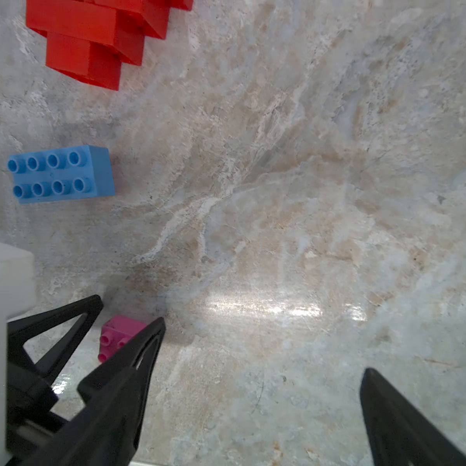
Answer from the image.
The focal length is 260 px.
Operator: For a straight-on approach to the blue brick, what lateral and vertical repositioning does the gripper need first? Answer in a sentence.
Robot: Adjust 12.4 cm to the left and 4.4 cm up.
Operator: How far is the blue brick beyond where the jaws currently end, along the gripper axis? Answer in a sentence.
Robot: It's 11.1 cm.
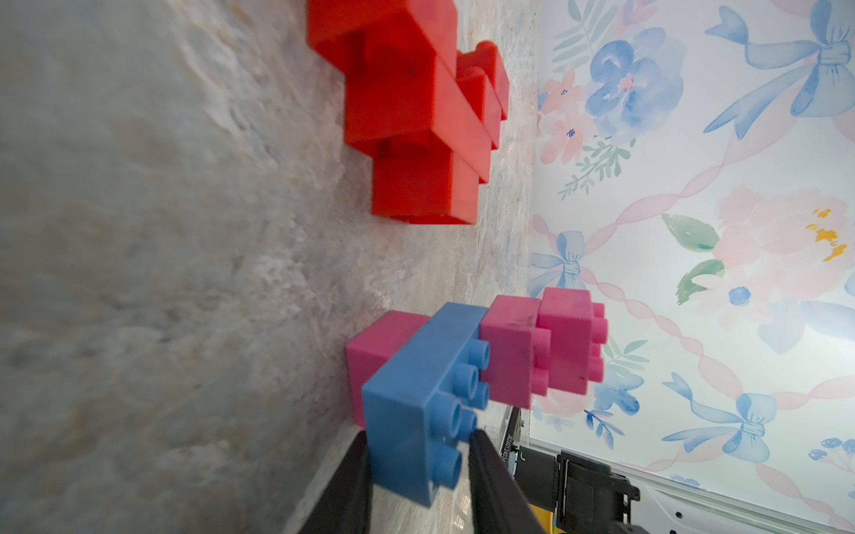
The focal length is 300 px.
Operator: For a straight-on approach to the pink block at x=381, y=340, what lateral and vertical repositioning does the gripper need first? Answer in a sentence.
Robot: Adjust 1.4 cm to the left and 2.3 cm up.
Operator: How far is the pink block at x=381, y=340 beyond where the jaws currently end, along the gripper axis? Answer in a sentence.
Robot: It's 1.8 cm.
